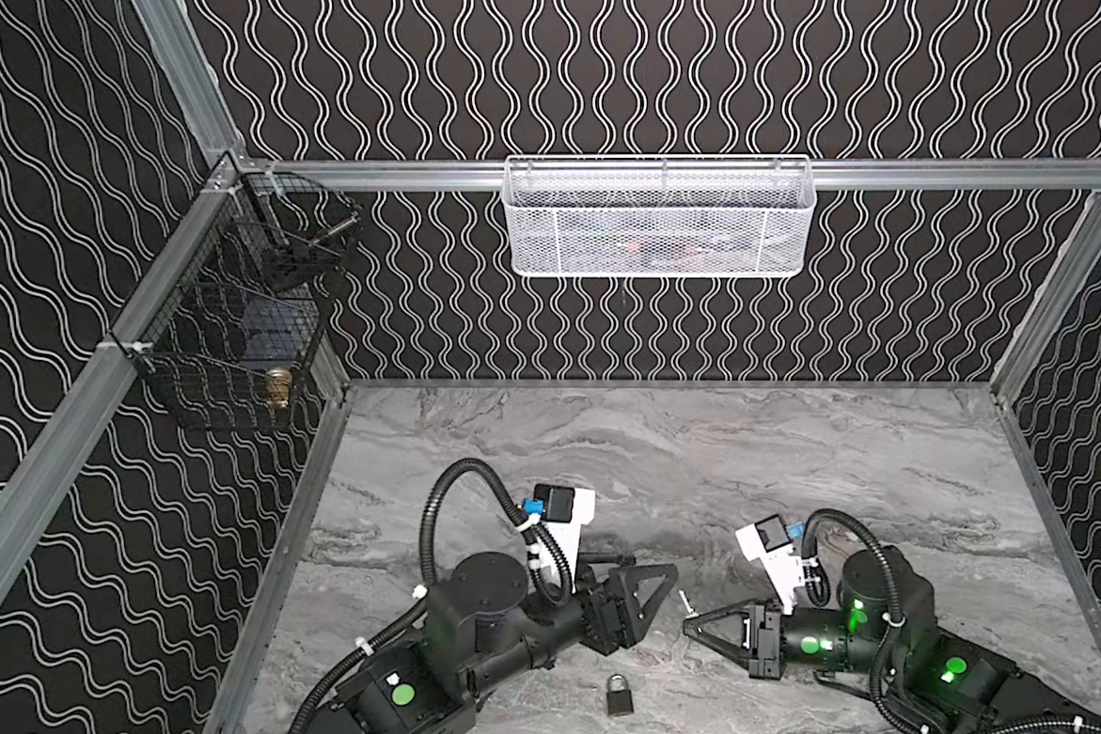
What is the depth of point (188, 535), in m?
0.862
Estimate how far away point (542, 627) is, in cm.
57.8
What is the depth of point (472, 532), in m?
1.036
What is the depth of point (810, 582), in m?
0.662
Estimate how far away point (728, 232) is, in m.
0.962
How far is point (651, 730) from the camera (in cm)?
85.8
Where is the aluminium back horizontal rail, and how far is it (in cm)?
(1094, 171), 95.4 cm
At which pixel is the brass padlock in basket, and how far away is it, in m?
(276, 377), 0.826 m
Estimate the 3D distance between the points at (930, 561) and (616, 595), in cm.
60.3
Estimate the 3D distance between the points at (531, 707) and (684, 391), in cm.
58.8
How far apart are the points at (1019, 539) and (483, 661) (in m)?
0.846
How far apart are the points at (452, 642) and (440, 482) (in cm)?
11.4
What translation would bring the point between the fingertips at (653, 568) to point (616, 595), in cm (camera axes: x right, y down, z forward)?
-3.4, 1.2, -7.6
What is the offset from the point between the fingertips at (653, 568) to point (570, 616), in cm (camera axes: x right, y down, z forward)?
-7.3, 2.8, -8.2
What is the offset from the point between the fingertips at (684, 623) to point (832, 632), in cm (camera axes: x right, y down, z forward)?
12.8, -0.8, -7.0
